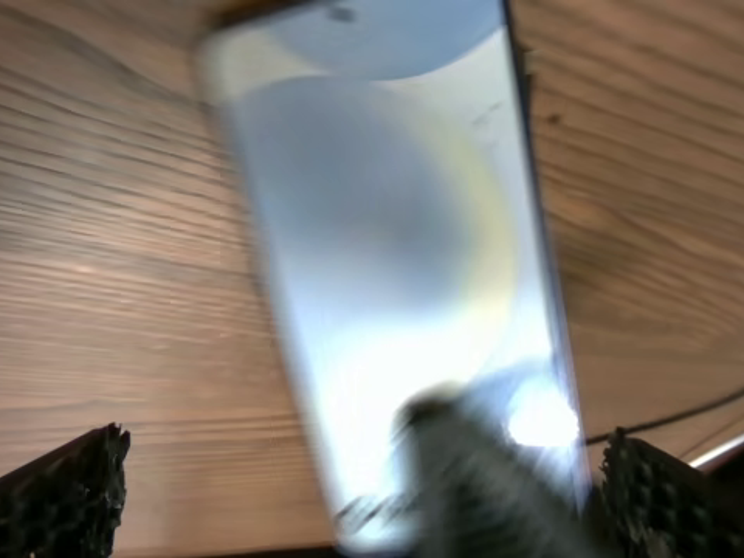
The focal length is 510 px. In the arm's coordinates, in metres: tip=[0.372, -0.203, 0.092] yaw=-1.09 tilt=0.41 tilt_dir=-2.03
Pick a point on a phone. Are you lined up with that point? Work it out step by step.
Phone: at (363, 87)
Where the gripper would land: (313, 255)
Offset right in the picture ≈ 0.017 m
Offset up in the picture ≈ 0.039 m
Picture right, in the arm's axes = (cos(yaw), sin(yaw)) = (cos(-1.09), sin(-1.09)) = (0.462, -0.887)
Picture up, in the arm's axes = (-sin(yaw), cos(yaw)) = (0.887, 0.462)
Move = offset right × picture right + offset up × picture up = 0.017 × (0.462, -0.887) + 0.039 × (0.887, 0.462) = (0.042, 0.003) m
New position = tip + move = (0.372, -0.203) + (0.042, 0.003) = (0.414, -0.200) m
Length of the move = √(0.042² + 0.003²) = 0.042 m
Lined up (within 0.02 m)? 0.042 ≥ 0.02, so no
